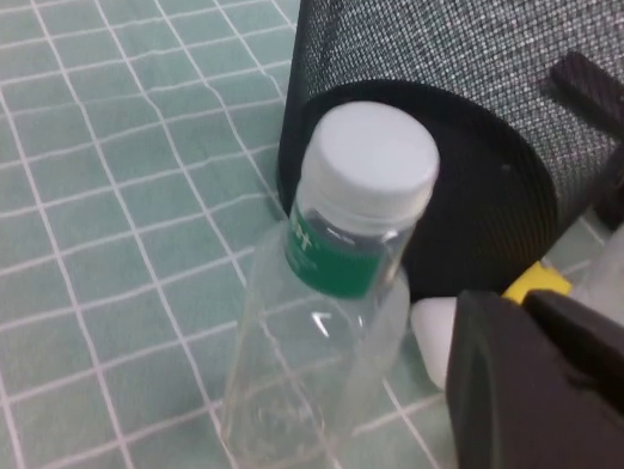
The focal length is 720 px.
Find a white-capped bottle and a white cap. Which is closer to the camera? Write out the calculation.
White-capped bottle: pixel (322, 326), depth ≈ 26.5 cm
White cap: pixel (369, 164), depth ≈ 22.2 cm
Compare the depths: 22.2 < 26.5
Closer to the camera: white cap
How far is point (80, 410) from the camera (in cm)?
36.8
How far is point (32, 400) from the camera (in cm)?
36.9
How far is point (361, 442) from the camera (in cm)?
36.9
